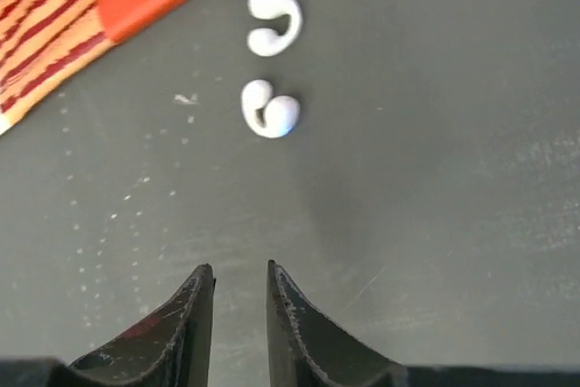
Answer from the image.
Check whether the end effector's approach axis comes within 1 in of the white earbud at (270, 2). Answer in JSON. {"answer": false}
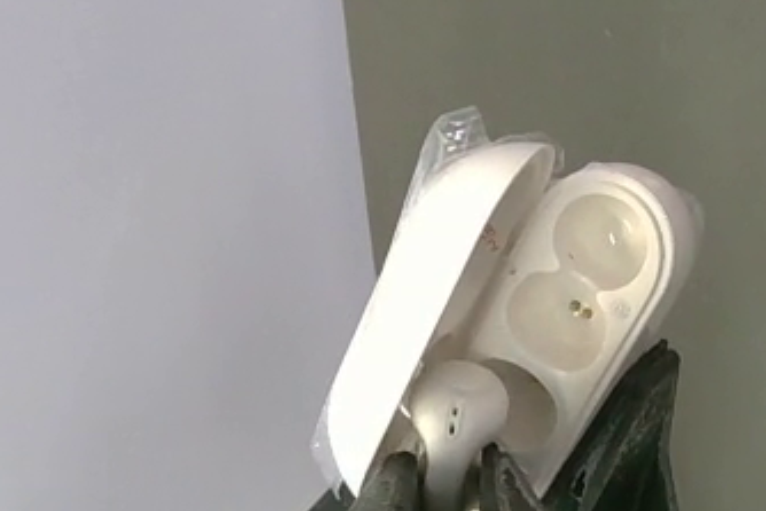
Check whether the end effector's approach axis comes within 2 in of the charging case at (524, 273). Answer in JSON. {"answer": true}
